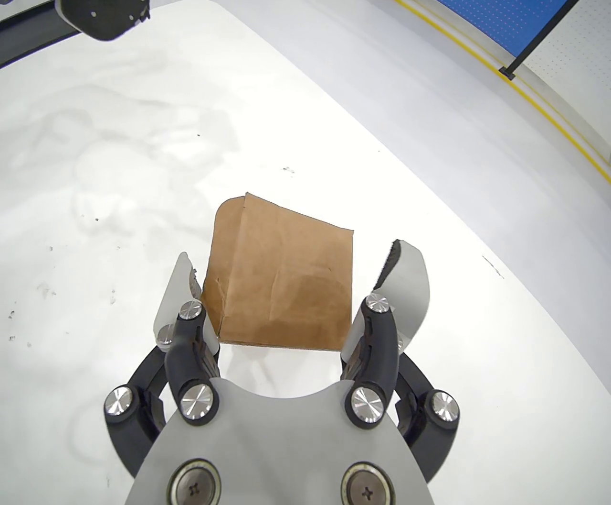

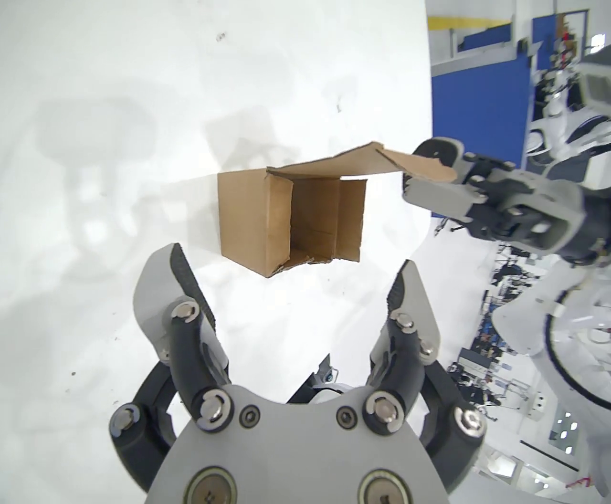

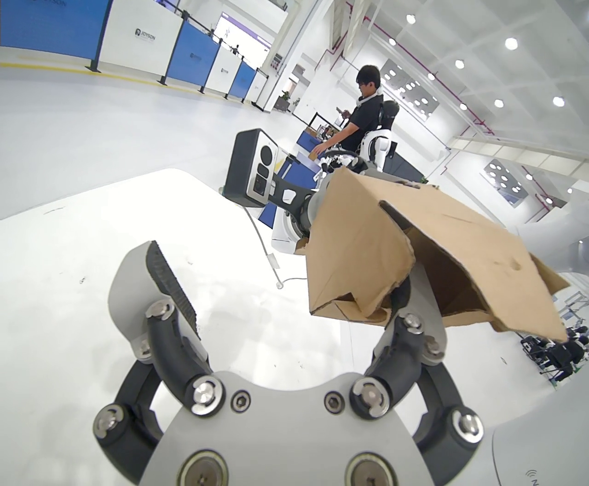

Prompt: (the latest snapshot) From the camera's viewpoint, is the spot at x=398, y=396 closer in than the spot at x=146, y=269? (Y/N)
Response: Y

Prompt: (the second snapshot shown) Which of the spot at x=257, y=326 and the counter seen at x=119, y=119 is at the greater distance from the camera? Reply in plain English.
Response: The more distant is the spot at x=257, y=326.

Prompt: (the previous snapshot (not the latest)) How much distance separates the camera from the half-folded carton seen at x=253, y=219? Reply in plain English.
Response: That's 17.9 cm.

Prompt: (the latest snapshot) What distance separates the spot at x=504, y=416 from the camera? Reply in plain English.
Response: Roughly 227.6 cm.

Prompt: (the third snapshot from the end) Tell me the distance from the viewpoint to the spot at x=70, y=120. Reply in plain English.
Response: About 26.2 cm.

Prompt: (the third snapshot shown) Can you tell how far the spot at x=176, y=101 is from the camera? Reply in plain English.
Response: Around 325.7 cm.

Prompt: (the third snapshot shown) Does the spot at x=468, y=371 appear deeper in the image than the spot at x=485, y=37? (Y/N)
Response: N

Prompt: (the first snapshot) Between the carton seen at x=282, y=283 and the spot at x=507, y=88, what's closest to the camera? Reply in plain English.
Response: the carton seen at x=282, y=283

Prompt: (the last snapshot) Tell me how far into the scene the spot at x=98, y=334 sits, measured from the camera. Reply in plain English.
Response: 25.5 cm, roughly.

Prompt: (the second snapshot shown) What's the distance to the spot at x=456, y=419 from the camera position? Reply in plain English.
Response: It's roughly 6.5 cm from the lens.

